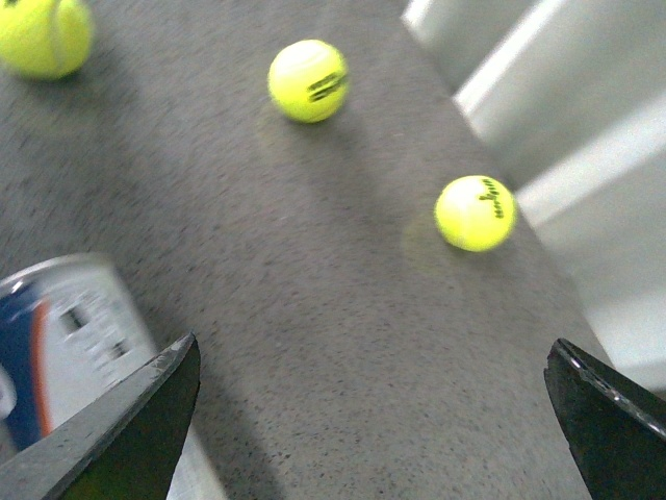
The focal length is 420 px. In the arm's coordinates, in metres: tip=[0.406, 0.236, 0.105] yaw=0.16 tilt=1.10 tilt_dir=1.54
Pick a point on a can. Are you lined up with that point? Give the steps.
Can: pixel (75, 338)
Going straight down, the gripper lands at: (225, 442)
Offset right in the picture ~ -0.089 m
Offset up in the picture ~ 0.034 m
Picture right, in the arm's axes = (cos(yaw), sin(yaw)) = (cos(0.16), sin(0.16)) = (0.987, 0.159)
Picture up, in the arm's axes = (-sin(yaw), cos(yaw)) = (-0.159, 0.987)
Move = offset right * picture right + offset up * picture up = -0.089 * (0.987, 0.159) + 0.034 * (-0.159, 0.987) = (-0.093, 0.019) m
Goal = tip + move = (0.406, 0.236) + (-0.093, 0.019) = (0.313, 0.255) m
Length of the move = sqrt((-0.093)**2 + 0.019**2) = 0.095 m
Lined up (within 0.02 m)? 0.095 >= 0.02, so no
